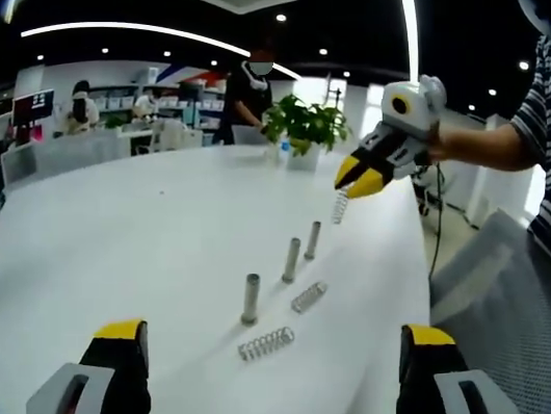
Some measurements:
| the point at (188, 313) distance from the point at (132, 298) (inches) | 2.8 |
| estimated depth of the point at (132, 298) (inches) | 7.6 |
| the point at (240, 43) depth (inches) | 149.3 |
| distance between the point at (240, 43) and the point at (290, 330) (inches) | 205.7 |
